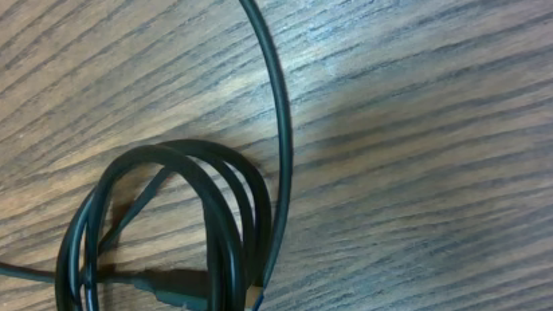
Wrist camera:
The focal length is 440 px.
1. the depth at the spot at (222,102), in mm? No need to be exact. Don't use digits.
One hundred fifty-one millimetres.
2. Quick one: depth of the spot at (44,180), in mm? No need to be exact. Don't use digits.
One hundred sixty-seven millimetres.
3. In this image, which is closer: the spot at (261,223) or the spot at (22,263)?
The spot at (261,223).
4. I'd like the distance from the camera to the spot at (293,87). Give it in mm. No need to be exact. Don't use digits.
One hundred forty-seven millimetres.
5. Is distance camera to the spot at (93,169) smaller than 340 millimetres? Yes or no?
Yes.
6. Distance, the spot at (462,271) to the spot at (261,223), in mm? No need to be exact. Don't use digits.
Sixty-six millimetres.
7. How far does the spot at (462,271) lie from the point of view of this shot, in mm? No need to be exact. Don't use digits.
One hundred forty-six millimetres.
